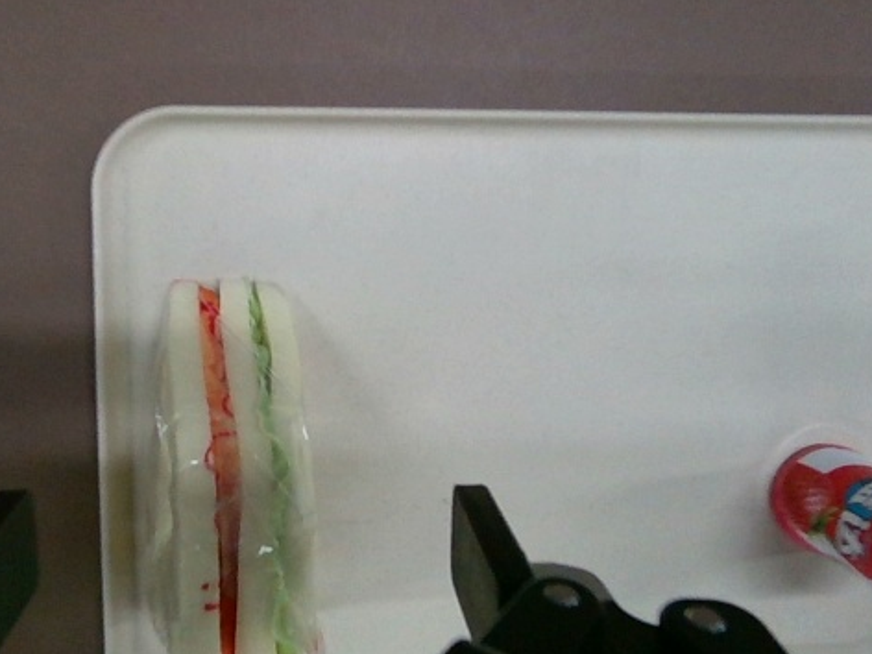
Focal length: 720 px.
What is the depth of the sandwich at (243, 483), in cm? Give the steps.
True span ≈ 5.2 cm
Edge pixels: (158, 486), (311, 482)
Span in the image = √((311 - 158)² + (486 - 482)²) = 153 px
Depth = focal length × true span / span in the image = 720 × 5.2 / 153 = 24.5 cm
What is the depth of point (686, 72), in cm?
31.0
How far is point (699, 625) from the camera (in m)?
0.096
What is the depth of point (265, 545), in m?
0.225
